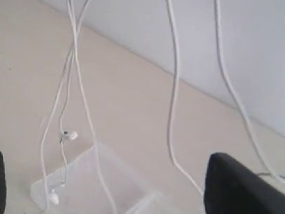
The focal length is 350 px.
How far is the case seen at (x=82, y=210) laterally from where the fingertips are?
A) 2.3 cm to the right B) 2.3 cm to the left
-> B) 2.3 cm to the left
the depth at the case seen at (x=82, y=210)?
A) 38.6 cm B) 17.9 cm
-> A) 38.6 cm
